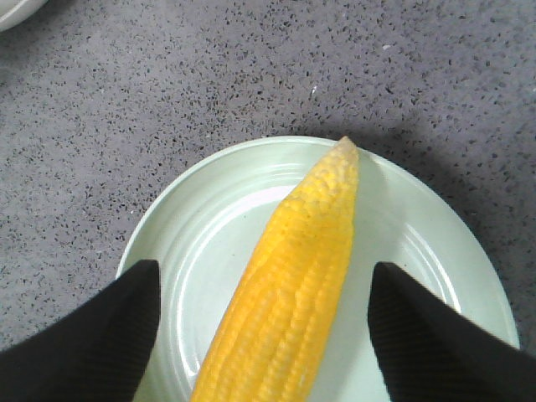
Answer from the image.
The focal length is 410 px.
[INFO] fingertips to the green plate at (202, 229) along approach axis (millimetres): 100
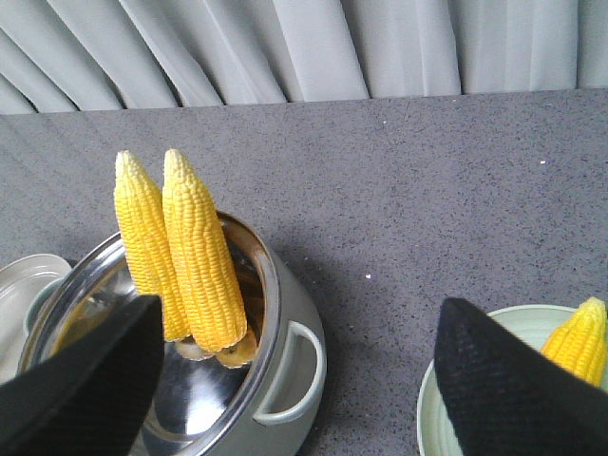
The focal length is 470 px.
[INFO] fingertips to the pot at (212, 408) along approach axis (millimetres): 227
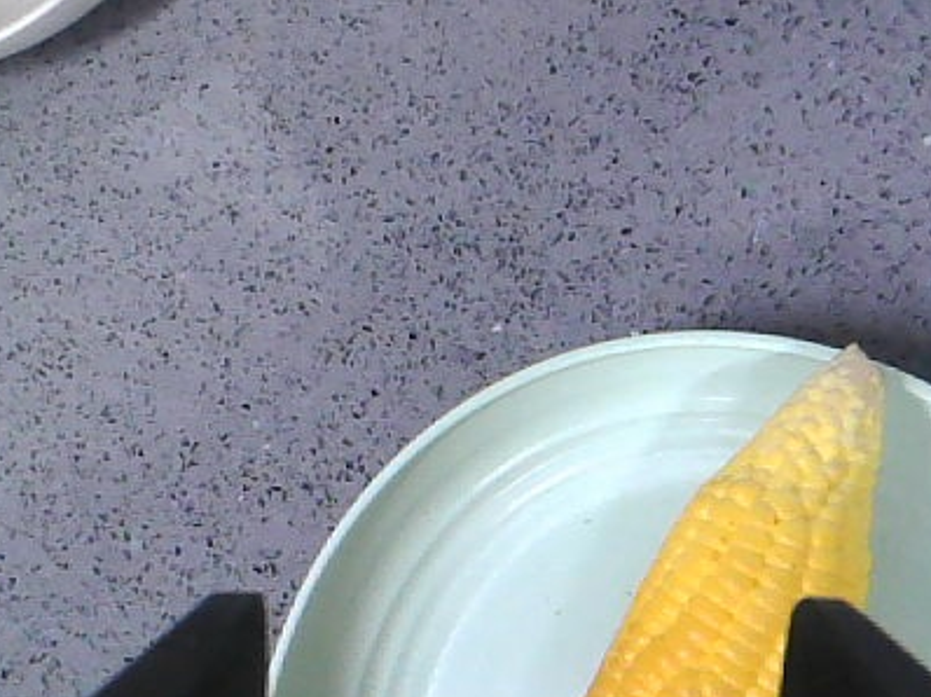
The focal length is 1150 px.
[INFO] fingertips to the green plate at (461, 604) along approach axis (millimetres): 126
